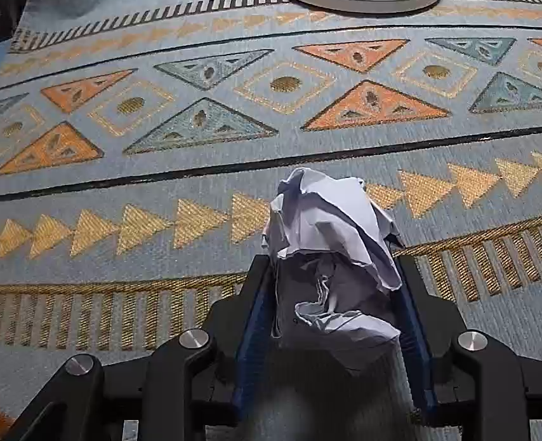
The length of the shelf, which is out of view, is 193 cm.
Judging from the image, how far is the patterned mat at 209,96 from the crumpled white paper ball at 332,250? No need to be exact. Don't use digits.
Sixteen centimetres
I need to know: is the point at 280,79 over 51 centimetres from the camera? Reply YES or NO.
NO
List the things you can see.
crumpled paper, gripper fingers, patterned cloth, part of a rounded object
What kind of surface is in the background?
a grey patterned cloth
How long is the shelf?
The shelf is 193 cm long.
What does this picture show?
A black two-fingered gripper is around a crumpled piece of white paper, above a grey cloth with a geometric pattern.
